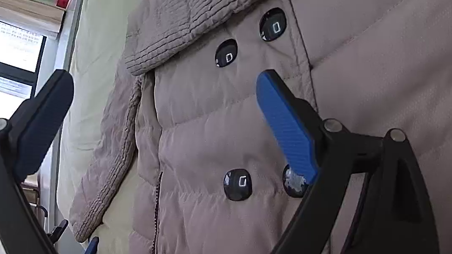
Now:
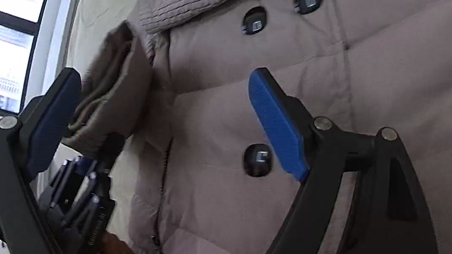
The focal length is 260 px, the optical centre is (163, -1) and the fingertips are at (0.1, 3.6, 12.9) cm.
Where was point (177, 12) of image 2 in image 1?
[157, 53]
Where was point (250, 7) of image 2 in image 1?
[222, 41]
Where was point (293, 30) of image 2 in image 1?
[261, 57]
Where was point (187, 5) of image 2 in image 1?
[164, 45]
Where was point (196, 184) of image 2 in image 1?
[185, 214]
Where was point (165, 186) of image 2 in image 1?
[158, 219]
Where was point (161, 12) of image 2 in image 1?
[142, 54]
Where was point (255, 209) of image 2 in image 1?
[239, 232]
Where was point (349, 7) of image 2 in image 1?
[310, 28]
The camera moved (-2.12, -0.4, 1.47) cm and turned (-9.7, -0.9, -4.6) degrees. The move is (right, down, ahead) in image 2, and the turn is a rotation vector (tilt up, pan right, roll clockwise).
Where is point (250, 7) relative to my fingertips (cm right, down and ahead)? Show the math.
Match in image 1: (222, 41)
Lens distortion: too large to triangulate
Depth by eye ≈ 21.4 cm
Right of the camera ≈ 7.5 cm
Down from the camera ≈ 0.7 cm
From the fingertips = (right, down, depth) - fingertips = (7.5, 0.7, 21.4) - (0.1, 3.6, 12.9) = (7.4, -2.9, 8.5) cm
Between the fingers? no
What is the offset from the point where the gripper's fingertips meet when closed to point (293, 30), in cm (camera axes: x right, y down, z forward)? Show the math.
Match in image 1: (261, 57)
Lens distortion: too large to triangulate
Depth by eye ≈ 16.6 cm
Right of the camera ≈ 9.2 cm
Down from the camera ≈ 2.2 cm
From the fingertips = (right, down, depth) - fingertips = (9.2, 2.2, 16.6) - (0.1, 3.6, 12.9) = (9.1, -1.4, 3.7) cm
Between the fingers? no
